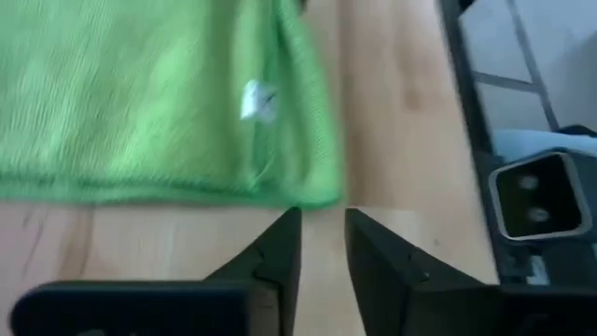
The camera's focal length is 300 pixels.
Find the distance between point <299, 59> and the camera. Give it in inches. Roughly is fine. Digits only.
7
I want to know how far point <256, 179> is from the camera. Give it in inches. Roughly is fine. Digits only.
6
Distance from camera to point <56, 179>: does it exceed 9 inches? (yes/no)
No.
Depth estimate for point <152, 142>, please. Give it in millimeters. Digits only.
142
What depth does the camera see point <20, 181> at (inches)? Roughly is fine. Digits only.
5
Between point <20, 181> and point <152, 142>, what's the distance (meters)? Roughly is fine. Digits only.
0.05
